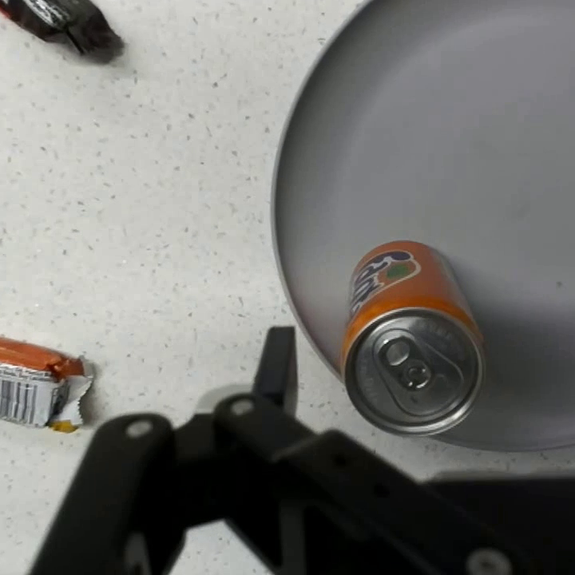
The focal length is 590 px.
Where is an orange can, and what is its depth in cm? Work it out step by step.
Pixel: (414, 344)
Edges: (344, 338), (481, 338)
Apparent span = 481 - 344 = 137 px
Real span ≈ 5.1 cm
Depth = focal length * real span / apparent span = 590 * 5.1 / 137 = 22.0 cm
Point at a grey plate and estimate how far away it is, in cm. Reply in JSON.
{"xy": [557, 136], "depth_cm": 29.4}
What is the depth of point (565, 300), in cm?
31.8
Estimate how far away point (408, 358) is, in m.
0.220
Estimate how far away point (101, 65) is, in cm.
28.6
